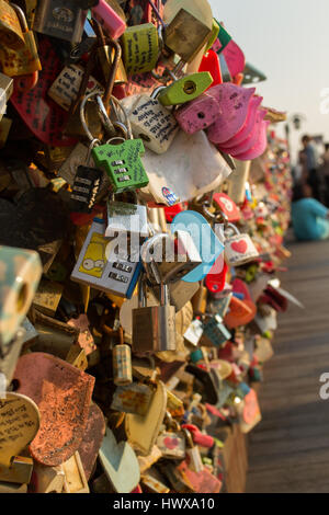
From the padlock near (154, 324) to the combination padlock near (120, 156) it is 127 mm.
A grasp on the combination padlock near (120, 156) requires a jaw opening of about 36 mm.
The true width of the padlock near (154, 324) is 31 mm.
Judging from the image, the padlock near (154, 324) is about 57 mm long.
